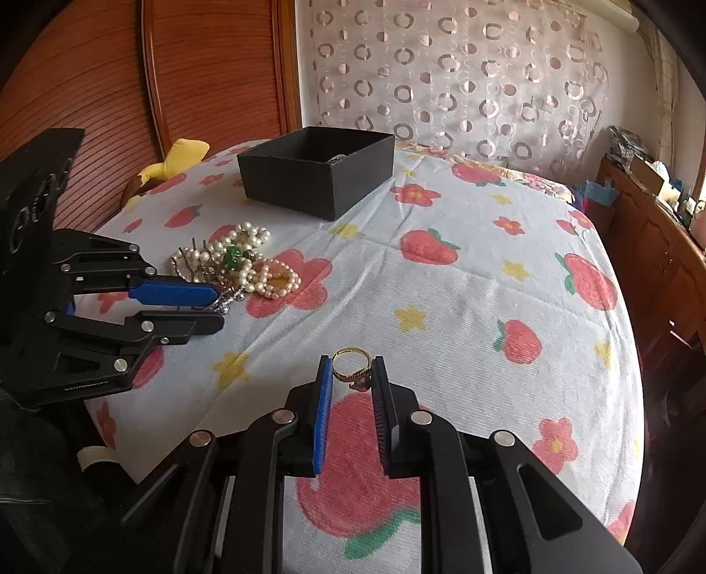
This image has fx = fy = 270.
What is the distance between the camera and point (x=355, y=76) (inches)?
Close to 62.9 inches.
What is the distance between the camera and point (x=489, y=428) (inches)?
Close to 4.5 inches.
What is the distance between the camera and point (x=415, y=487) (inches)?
Close to 3.9 inches.
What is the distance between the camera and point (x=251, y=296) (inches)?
Close to 7.1 inches.
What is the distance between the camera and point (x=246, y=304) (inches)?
Close to 6.9 inches.
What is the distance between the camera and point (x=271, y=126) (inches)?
Close to 44.5 inches.
